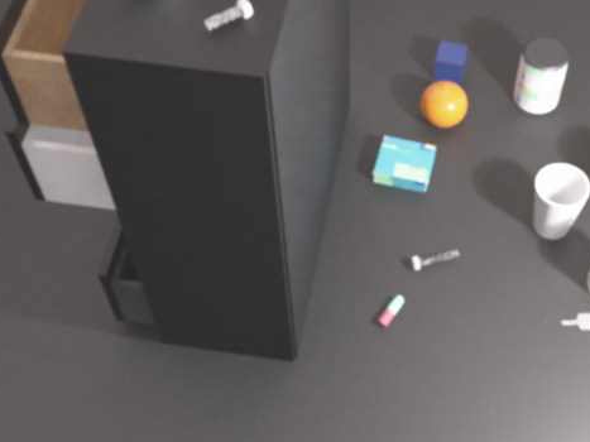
[INFO] camera-to-bolt at pixel (432, 259) distance (metres): 1.47
[INFO] distance from camera to the can at pixel (541, 75) (metres): 1.55
[INFO] point-to-point distance the bolt at pixel (432, 259)–the can at pixel (541, 75) (metres): 0.35
[INFO] far object the cup at pixel (562, 192) vs the spot at pixel (278, 264): cup at pixel (562, 192)
[INFO] the spot at pixel (295, 378) depth (metres): 1.39
[INFO] dist the cup at pixel (562, 192) to the spot at pixel (267, 345) (metres): 0.50
[INFO] depth at the spot at pixel (167, 306) (metres): 1.33
[INFO] the spot at pixel (337, 303) camera depth (metres): 1.45
